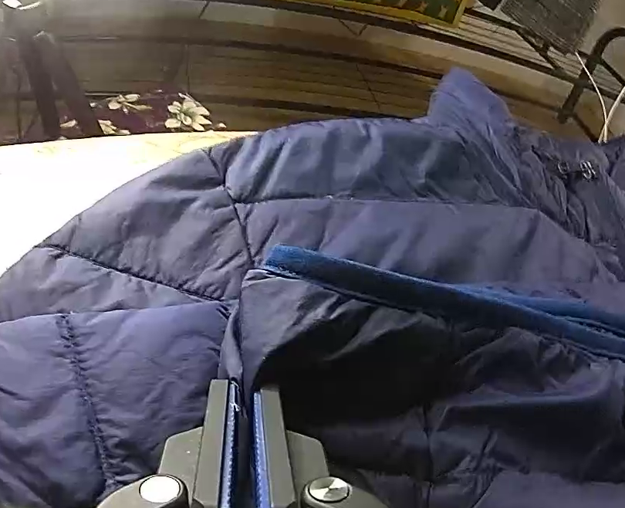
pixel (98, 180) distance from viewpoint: 21cm
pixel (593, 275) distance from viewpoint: 23cm
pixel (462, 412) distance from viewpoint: 15cm
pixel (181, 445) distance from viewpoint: 9cm
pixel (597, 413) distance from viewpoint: 15cm
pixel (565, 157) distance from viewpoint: 30cm
